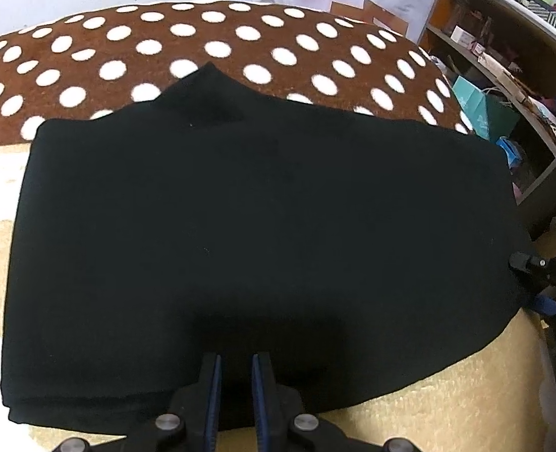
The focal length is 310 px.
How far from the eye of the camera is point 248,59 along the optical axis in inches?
10.45

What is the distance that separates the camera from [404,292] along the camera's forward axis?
17.4 centimetres

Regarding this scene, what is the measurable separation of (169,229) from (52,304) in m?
0.07

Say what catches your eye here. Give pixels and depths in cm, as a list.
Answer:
- folded black pants (255,238): 16.8 cm

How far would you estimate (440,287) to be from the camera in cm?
18.5

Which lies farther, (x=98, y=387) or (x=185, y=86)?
(x=185, y=86)

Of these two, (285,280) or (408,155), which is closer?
(285,280)

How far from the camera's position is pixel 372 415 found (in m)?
0.14

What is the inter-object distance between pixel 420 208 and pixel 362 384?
0.442 ft

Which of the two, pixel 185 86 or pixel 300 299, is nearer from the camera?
pixel 300 299

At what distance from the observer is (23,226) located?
140 mm

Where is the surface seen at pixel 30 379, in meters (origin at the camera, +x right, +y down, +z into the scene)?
(-0.120, 0.070, 0.101)

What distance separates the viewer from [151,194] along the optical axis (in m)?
0.17

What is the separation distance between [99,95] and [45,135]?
2.65 inches

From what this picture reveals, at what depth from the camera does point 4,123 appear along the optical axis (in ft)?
0.61

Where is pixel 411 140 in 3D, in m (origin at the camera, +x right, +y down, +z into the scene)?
(0.117, -0.078, 0.248)

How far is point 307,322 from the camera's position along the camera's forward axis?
152 millimetres

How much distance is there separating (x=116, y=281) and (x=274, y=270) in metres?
0.08
